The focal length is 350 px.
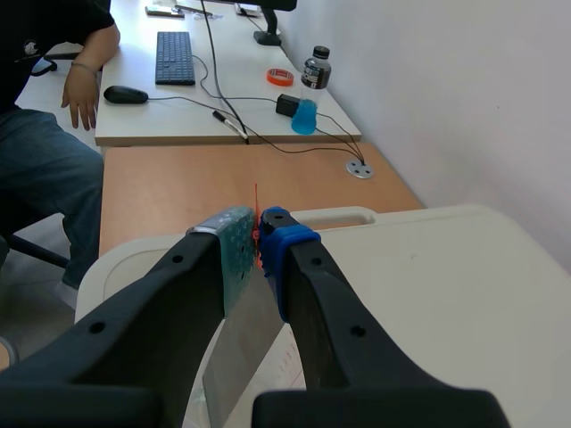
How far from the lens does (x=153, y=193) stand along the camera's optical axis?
0.707 metres

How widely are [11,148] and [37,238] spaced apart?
630 mm

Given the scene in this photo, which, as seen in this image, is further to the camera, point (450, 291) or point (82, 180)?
point (82, 180)

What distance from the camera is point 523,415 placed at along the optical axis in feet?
0.961

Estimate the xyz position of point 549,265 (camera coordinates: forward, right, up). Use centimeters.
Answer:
(43.7, 32.7, -6.8)

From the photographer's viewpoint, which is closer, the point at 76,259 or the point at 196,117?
the point at 196,117

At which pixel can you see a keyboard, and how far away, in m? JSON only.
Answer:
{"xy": [176, 58], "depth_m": 1.114}

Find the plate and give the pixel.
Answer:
(243,352)

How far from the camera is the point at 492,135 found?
660 mm

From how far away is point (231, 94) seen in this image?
103.9 cm

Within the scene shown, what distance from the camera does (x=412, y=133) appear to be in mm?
858

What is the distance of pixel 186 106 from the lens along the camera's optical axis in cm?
94.6

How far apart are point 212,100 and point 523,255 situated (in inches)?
33.35

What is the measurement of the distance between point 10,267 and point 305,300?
1544mm

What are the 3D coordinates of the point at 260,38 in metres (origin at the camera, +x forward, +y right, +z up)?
(1.375, -0.123, 0.686)

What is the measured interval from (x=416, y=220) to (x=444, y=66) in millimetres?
473

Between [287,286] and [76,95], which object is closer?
[287,286]

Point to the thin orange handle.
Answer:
[256,234]

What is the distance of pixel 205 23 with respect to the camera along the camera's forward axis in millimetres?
1422

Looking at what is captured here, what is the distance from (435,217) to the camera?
457 mm
